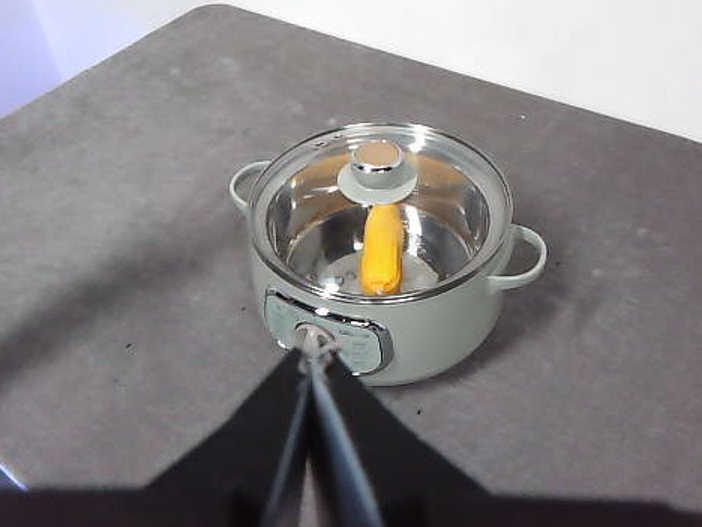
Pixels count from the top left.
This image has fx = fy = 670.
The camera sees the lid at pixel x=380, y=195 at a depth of 58 centimeters.
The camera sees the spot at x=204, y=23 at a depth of 113 centimeters.
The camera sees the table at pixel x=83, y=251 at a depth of 77 centimeters.
